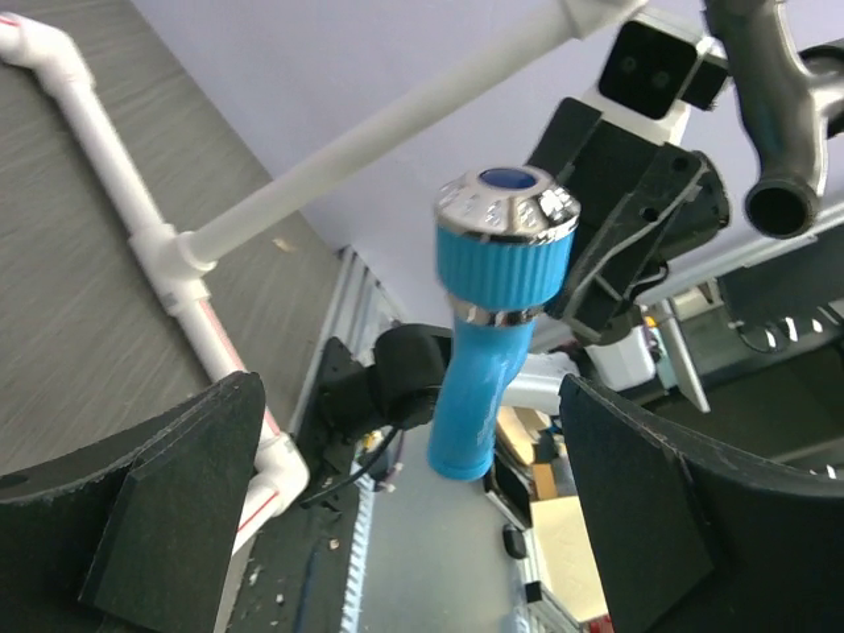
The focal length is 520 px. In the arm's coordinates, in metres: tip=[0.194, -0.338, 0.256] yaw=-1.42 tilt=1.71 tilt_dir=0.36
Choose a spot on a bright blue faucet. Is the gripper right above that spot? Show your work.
Bright blue faucet: pixel (505, 218)
Spot straight below the gripper: left of the picture
Offset right in the picture ≈ -0.026 m (measured in the arm's xy plane; from this camera angle, the point appears right of the landing spot)
Offset up in the picture ≈ 0.010 m
Picture right, in the arm's axes = (cos(yaw), sin(yaw)) = (cos(-1.42), sin(-1.42)) = (0.150, -0.989)
Picture up, in the arm's axes = (-sin(yaw), cos(yaw)) = (0.989, 0.150)
Move = offset right · picture right + offset up · picture up = -0.026 · (0.150, -0.989) + 0.010 · (0.989, 0.150) = (0.006, 0.027) m
Target = tip + move = (0.194, -0.338) + (0.006, 0.027) = (0.200, -0.311) m
Length of the move = √(0.006² + 0.027²) = 0.028 m
Lined up (within 0.02 m)? 0.028 ≥ 0.02, so no
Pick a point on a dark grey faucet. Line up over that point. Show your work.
Dark grey faucet: pixel (789, 95)
Spot straight below the gripper: left of the picture
Offset right in the picture ≈ 0.005 m
Offset up in the picture ≈ 0.045 m
Picture right, in the arm's axes = (cos(yaw), sin(yaw)) = (cos(-1.42), sin(-1.42)) = (0.150, -0.989)
Picture up, in the arm's axes = (-sin(yaw), cos(yaw)) = (0.989, 0.150)
Move = offset right · picture right + offset up · picture up = 0.005 · (0.150, -0.989) + 0.045 · (0.989, 0.150) = (0.045, 0.002) m
Target = tip + move = (0.194, -0.338) + (0.045, 0.002) = (0.239, -0.336) m
Length of the move = √(0.045² + 0.002²) = 0.045 m
Lined up before moving (within 0.02 m)? 0.045 ≥ 0.02, so no
